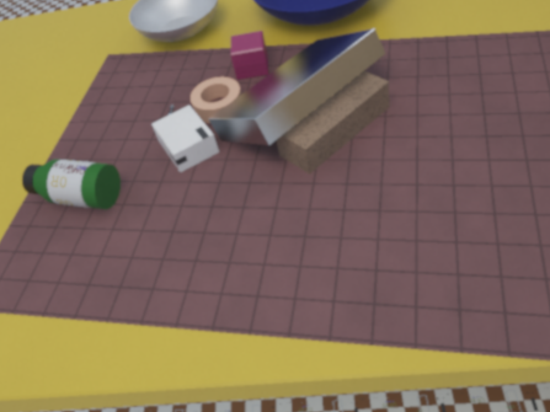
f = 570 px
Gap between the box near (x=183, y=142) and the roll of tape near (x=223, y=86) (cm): 0.6
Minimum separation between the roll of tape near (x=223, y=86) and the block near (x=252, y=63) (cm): 1.8
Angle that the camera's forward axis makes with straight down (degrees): 41
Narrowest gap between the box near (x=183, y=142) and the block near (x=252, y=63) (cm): 7.7
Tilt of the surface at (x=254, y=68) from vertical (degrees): 0
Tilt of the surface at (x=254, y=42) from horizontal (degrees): 1
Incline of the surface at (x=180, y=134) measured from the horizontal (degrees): 0
